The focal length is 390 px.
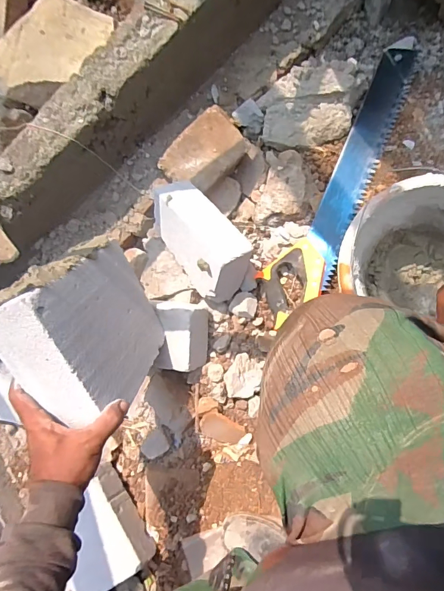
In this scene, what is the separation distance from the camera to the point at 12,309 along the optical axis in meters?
0.435

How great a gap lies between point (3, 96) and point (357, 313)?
892 millimetres

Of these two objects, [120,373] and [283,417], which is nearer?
[283,417]

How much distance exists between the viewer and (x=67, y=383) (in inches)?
18.30

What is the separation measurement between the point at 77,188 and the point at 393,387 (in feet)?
2.453

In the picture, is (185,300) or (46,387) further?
(185,300)

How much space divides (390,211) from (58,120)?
0.565 meters

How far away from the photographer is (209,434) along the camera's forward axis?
2.433 ft

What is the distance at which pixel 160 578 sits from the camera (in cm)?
70.0

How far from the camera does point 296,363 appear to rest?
10.23 inches

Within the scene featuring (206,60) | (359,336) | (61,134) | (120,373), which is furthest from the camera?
(206,60)

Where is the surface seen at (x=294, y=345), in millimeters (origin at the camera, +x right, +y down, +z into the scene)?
(51, 36, 269)

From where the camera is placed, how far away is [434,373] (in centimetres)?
25.6

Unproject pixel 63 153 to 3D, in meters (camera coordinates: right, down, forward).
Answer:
(-0.271, -0.240, 0.730)

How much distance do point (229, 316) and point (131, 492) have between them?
400 mm

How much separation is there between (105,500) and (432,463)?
612 mm

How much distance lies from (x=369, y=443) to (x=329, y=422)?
29 millimetres

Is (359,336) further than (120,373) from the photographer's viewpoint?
No

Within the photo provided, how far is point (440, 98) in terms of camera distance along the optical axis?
2.412ft

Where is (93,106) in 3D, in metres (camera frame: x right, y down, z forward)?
(-0.209, -0.309, 0.706)

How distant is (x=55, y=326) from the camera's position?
1.489ft

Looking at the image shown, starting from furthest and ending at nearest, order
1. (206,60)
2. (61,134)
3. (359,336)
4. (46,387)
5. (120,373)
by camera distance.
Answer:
1. (206,60)
2. (61,134)
3. (120,373)
4. (46,387)
5. (359,336)

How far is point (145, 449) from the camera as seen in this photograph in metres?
0.763
